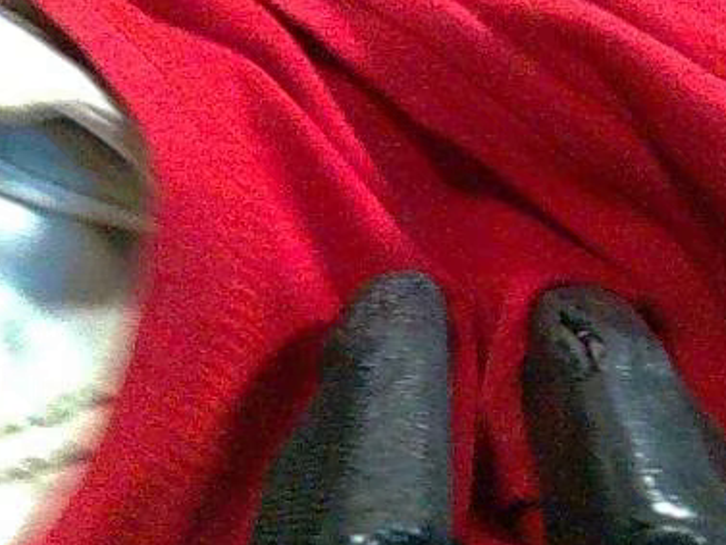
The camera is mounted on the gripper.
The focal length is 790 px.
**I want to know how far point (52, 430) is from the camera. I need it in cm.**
9.5 cm.

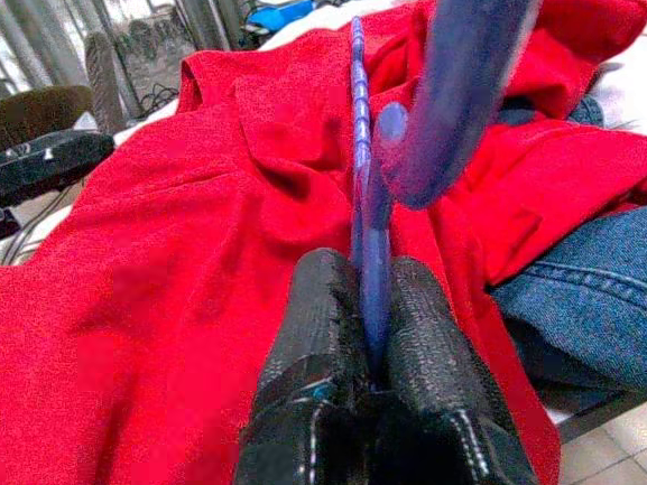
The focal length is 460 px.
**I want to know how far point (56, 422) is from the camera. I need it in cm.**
13.1 cm.

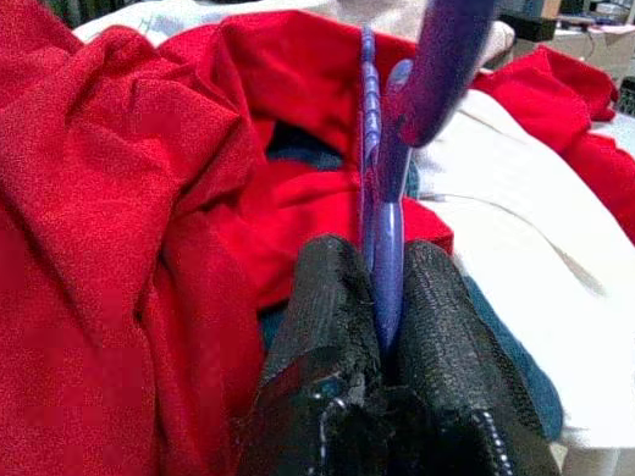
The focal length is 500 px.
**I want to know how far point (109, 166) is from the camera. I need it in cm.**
18.5 cm.

